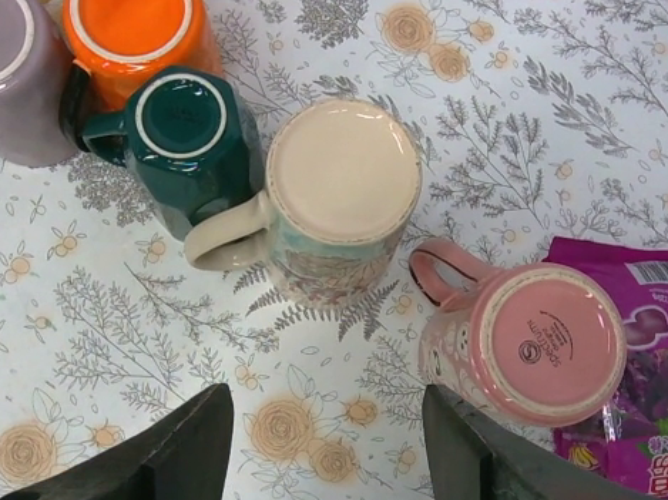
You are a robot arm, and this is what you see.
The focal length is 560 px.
Query: If the wrist rolled 180 degrees so the camera is upside down, would the orange mug located at (x=130, y=29) show up to the right or left of the salmon-pink mug located at (x=526, y=339)?
[a] right [b] left
Result: a
Query: Hauling the dark teal mug located at (x=184, y=136) over to the salmon-pink mug located at (x=526, y=339), which side of the dark teal mug located at (x=184, y=136) is the leading side, right or left?
[a] left [b] right
Result: b
Query: If someone wants to set a spoon beside the orange mug located at (x=130, y=29) on the side opposite the gripper, which side, right or left, in the camera's view should they use?
[a] left [b] right
Result: a
